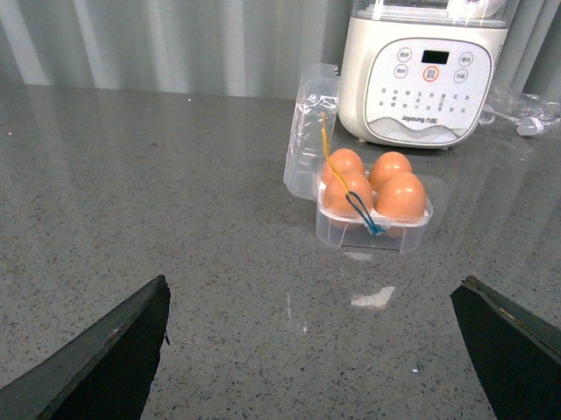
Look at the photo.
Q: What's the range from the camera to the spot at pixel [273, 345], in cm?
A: 22.6
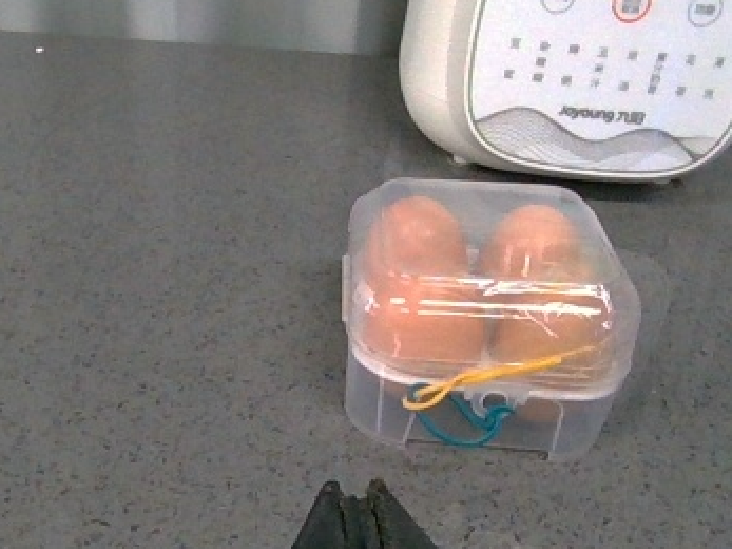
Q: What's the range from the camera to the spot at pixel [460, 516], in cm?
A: 28.6
